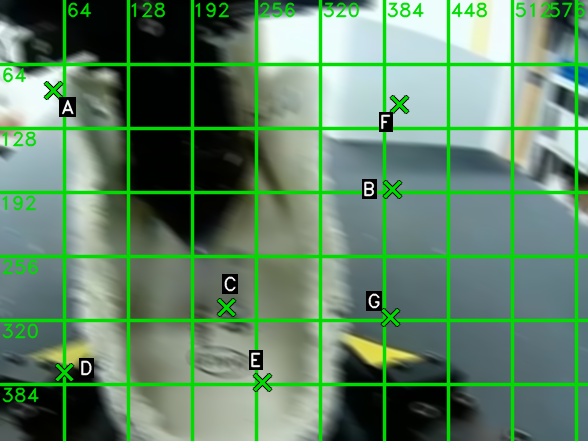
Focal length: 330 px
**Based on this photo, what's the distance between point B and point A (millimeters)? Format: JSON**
{"value_mm": 1571}

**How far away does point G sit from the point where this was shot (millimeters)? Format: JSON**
{"value_mm": 152}

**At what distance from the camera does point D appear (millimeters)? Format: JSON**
{"value_mm": 59}

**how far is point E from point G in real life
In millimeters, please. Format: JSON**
{"value_mm": 88}

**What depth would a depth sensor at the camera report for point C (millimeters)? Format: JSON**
{"value_mm": 111}

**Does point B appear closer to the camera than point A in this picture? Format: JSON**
{"value": true}

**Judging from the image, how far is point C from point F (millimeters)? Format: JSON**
{"value_mm": 335}

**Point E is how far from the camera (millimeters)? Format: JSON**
{"value_mm": 85}

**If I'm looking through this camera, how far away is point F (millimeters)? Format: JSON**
{"value_mm": 358}

